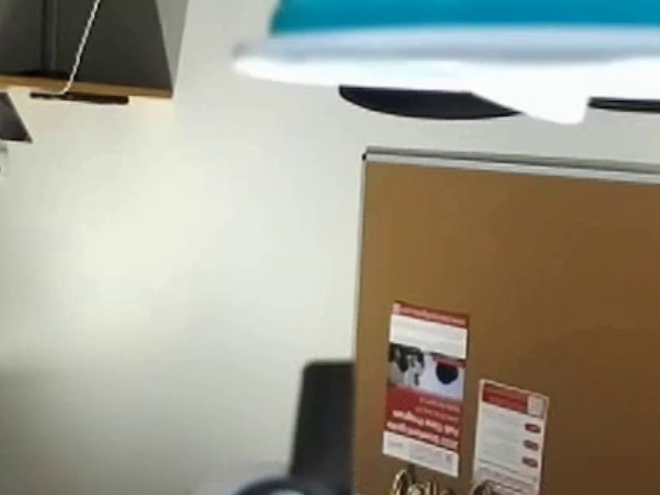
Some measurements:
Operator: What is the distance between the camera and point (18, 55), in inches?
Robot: 169.3 inches.
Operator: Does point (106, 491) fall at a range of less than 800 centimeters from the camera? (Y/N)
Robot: Y
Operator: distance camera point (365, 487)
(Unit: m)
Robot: About 3.398 meters from the camera.
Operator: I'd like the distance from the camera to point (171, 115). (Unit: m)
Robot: The depth is 4.029 meters.
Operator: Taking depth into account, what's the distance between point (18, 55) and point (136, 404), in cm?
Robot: About 133.3 centimeters.
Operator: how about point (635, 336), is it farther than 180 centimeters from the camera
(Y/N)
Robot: Y
